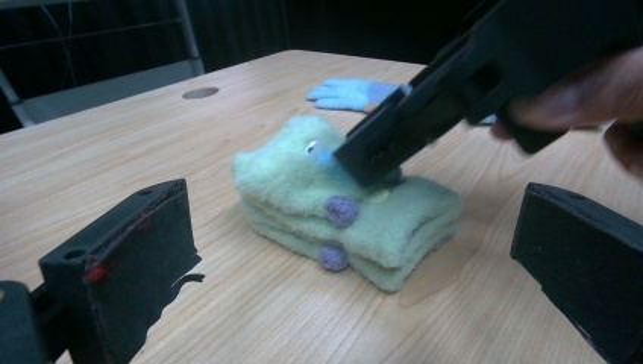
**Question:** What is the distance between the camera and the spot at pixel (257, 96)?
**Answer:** Maybe 0.421 m.

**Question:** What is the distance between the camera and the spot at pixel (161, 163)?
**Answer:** Maybe 0.287 m.

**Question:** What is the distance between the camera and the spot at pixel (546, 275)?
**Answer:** Maybe 0.083 m.

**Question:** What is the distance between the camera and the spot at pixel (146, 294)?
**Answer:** Maybe 0.066 m.

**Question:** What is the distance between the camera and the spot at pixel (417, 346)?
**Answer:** Maybe 0.134 m.

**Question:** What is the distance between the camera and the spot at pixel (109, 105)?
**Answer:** Maybe 0.447 m.

